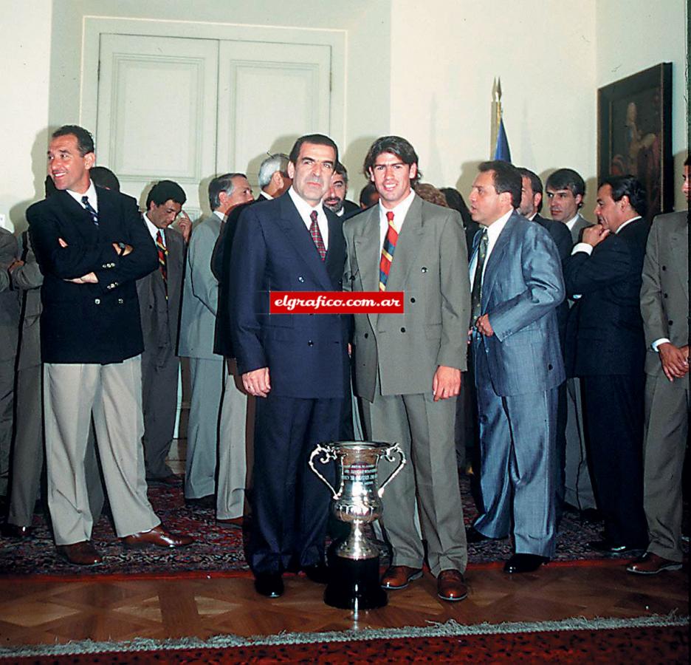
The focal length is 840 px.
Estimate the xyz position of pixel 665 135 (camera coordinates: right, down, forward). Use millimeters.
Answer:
(1928, -1185, 5090)

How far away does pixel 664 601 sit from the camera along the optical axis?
2.75 m

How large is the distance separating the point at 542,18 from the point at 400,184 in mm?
3634

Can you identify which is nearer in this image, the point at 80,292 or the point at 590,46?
the point at 80,292

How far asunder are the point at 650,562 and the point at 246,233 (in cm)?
187

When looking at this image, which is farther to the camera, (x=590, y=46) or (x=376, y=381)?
(x=590, y=46)

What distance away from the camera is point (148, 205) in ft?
15.5

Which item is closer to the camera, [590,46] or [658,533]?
[658,533]

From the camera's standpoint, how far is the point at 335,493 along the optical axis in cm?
285

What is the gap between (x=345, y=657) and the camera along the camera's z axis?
2.25 metres

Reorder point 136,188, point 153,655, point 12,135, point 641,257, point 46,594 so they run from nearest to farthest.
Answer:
point 153,655
point 46,594
point 641,257
point 12,135
point 136,188

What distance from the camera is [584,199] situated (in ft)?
19.6

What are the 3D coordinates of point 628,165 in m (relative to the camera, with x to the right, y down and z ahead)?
(1.83, -1.08, 5.46)

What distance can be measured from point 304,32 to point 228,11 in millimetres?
613

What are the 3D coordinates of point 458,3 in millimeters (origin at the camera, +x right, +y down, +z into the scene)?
(773, -2245, 5766)

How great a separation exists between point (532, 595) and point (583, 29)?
4406 mm

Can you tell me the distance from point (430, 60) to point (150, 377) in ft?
9.55

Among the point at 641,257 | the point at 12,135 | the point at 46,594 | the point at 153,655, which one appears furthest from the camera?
the point at 12,135

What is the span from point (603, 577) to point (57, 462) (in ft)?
6.62

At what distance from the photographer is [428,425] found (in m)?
2.84

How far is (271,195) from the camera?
377 centimetres

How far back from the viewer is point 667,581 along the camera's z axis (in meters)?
2.96

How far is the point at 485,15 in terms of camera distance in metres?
5.80
